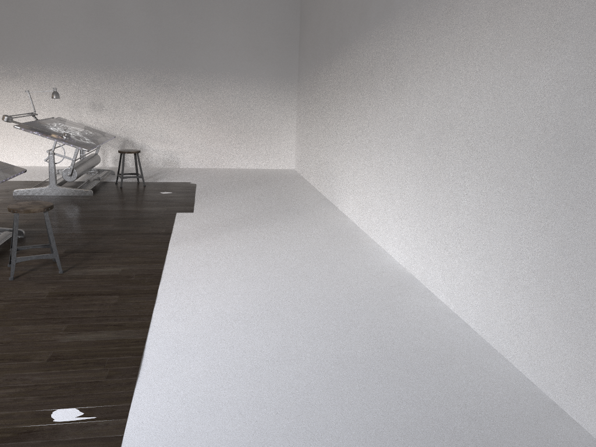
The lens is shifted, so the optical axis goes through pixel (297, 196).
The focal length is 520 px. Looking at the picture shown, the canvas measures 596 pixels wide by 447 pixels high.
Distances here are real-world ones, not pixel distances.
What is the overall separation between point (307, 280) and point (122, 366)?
5.52 feet

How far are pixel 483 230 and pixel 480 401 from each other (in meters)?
1.07

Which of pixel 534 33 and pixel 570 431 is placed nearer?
pixel 570 431

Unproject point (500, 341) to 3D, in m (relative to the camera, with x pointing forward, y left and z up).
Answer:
(2.99, -1.17, -0.84)

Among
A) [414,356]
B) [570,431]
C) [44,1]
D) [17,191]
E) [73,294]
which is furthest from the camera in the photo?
[44,1]

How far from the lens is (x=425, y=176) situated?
13.2 feet

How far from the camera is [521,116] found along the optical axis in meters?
2.80

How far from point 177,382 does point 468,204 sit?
2.08 metres

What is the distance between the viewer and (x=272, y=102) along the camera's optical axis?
31.5 ft

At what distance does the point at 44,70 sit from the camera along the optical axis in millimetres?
8834

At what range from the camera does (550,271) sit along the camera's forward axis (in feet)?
8.40

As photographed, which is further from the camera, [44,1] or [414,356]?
[44,1]

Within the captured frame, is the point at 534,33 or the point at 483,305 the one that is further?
the point at 483,305

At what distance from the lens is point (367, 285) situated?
13.1ft

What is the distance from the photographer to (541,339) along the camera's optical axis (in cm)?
263

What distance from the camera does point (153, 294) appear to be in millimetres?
3642

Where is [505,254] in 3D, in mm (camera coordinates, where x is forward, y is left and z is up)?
(2944, -1185, -332)

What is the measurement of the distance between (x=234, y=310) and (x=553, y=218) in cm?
201

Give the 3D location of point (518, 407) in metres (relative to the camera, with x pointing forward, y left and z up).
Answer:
(2.47, -1.06, -1.01)

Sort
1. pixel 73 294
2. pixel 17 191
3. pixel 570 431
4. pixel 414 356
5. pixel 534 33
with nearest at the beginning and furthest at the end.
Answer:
pixel 570 431, pixel 534 33, pixel 414 356, pixel 73 294, pixel 17 191

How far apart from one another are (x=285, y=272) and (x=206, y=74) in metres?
6.02

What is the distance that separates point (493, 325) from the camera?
121 inches

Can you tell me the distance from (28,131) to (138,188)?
1.64m
